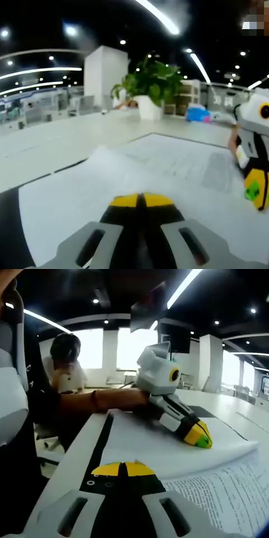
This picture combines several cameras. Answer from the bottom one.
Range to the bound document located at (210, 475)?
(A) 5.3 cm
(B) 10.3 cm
(B)
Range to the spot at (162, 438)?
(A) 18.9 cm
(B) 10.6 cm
(A)
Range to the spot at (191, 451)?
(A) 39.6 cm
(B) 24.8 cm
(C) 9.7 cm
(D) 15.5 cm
(D)
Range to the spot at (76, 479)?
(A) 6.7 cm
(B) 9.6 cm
(B)
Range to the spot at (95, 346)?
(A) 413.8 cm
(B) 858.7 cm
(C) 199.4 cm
(A)
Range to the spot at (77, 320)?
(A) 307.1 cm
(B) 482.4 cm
(A)
